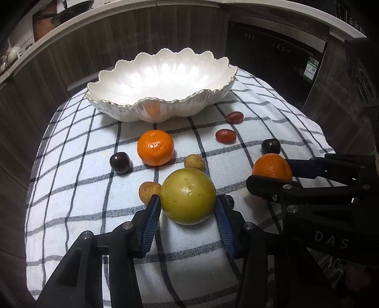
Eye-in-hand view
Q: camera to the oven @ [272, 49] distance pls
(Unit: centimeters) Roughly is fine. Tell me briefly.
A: From where the picture was taken, the oven @ [272, 49] is about 40 centimeters away.
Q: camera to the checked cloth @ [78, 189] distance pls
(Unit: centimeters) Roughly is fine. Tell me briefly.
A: From where the picture was taken, the checked cloth @ [78, 189] is about 15 centimeters away.
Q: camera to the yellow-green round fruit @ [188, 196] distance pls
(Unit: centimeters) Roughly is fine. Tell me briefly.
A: From where the picture was taken, the yellow-green round fruit @ [188, 196] is about 10 centimeters away.
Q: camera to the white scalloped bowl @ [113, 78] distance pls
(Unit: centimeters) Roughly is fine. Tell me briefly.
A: From where the picture was taken, the white scalloped bowl @ [113, 78] is about 26 centimeters away.
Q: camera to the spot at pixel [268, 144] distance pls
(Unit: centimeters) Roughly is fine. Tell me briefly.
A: From where the picture was taken, the spot at pixel [268, 144] is about 17 centimeters away.
